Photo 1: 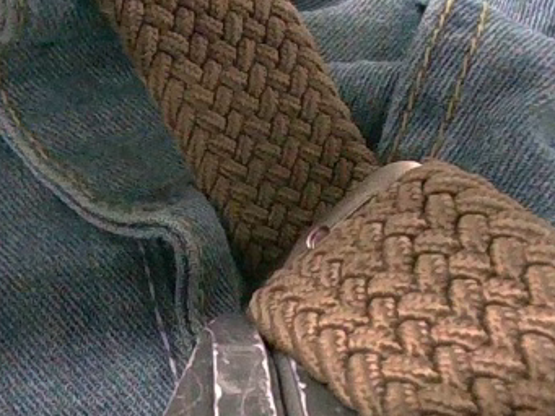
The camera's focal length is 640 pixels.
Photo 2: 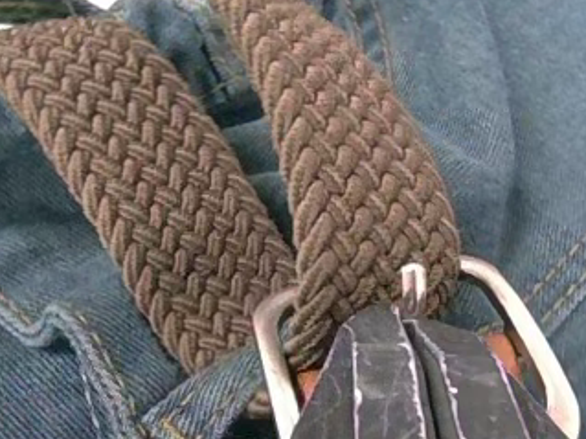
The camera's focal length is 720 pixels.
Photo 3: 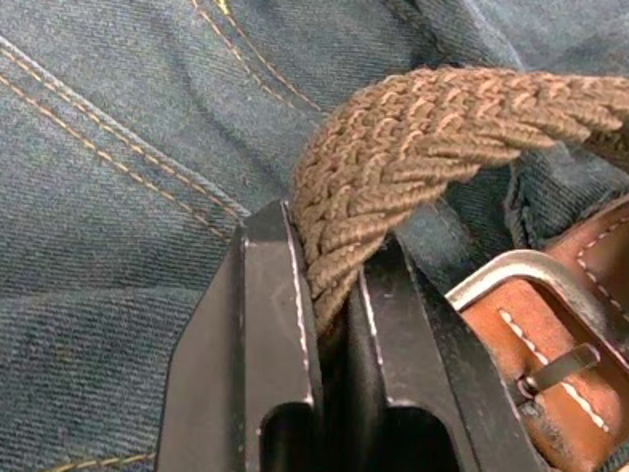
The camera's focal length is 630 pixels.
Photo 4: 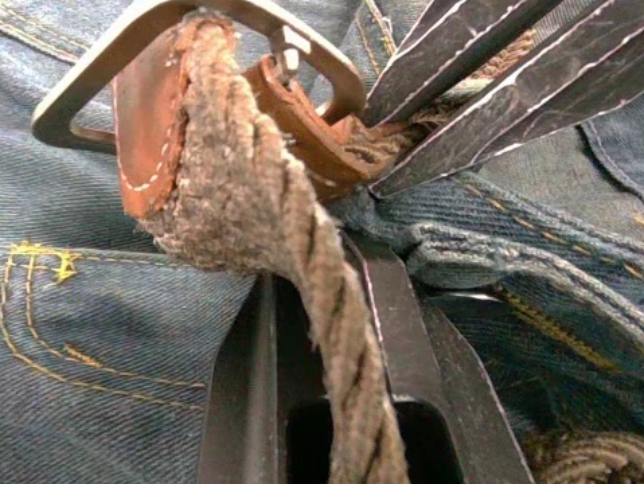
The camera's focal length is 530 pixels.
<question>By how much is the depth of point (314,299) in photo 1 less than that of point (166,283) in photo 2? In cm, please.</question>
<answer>3.9 centimeters</answer>
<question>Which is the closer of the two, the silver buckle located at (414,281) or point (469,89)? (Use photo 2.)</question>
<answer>the silver buckle located at (414,281)</answer>
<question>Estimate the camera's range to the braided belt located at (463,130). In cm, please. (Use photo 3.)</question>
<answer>7.3 centimeters</answer>
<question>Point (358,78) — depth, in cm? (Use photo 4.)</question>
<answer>8.1 centimeters</answer>
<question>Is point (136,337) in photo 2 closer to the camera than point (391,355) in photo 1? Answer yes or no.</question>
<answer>no</answer>
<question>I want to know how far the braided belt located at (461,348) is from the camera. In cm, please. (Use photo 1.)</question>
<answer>6.6 centimeters</answer>
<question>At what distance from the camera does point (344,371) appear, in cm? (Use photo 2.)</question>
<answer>7.2 centimeters</answer>
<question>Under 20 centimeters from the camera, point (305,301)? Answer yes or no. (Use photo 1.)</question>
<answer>yes</answer>
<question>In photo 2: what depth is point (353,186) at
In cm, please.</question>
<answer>10.2 centimeters</answer>
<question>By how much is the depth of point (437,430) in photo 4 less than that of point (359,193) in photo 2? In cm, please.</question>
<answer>4.2 centimeters</answer>
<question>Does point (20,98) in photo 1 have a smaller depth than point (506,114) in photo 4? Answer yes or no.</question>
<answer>no</answer>
